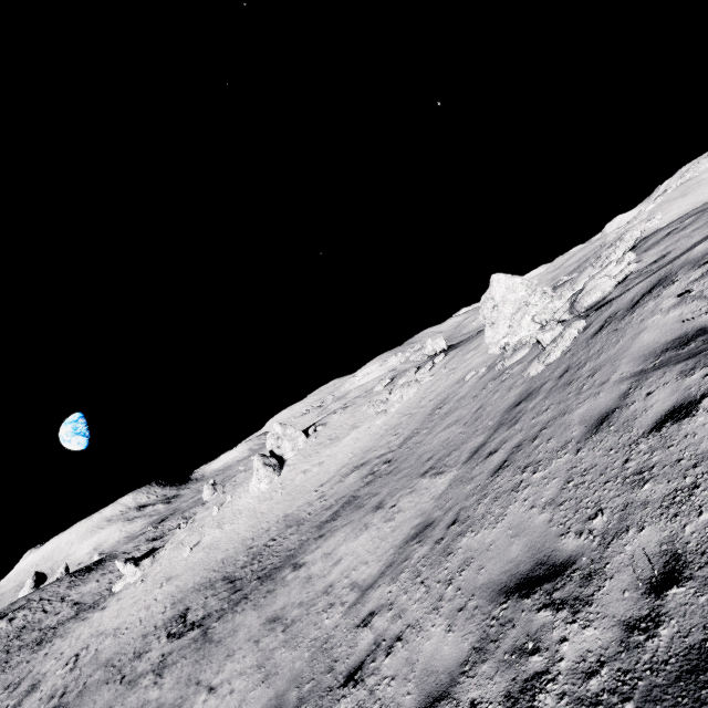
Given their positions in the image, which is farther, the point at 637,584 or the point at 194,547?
the point at 194,547

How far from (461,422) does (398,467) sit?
3.55 m

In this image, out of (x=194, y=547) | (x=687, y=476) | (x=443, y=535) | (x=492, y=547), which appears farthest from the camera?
(x=194, y=547)

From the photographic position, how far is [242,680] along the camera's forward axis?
8547 millimetres

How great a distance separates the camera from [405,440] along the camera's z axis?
17469 mm

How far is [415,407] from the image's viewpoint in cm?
2162

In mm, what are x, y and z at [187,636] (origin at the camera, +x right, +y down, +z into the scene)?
(-6875, 11671, 14617)

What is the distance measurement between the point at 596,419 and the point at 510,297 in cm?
1316

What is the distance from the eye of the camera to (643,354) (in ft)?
19.0

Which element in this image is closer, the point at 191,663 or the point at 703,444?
the point at 703,444

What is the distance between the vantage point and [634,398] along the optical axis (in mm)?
4988

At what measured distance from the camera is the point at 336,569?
33.2 feet

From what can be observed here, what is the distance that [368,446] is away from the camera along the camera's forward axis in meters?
22.5

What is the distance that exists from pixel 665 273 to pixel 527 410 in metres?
4.03

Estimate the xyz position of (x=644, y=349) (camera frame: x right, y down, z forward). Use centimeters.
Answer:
(481, -8, 587)

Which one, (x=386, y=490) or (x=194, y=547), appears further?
(x=194, y=547)

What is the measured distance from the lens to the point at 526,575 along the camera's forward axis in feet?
13.6

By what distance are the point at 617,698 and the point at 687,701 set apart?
486 mm

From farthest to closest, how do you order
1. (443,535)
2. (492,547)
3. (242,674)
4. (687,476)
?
(242,674) > (443,535) > (492,547) > (687,476)

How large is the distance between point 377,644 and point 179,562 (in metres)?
26.0

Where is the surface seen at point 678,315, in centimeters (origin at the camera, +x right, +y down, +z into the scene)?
(539, -63, 588)

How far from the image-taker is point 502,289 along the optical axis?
1758 cm

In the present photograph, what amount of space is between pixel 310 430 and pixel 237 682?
2370 centimetres
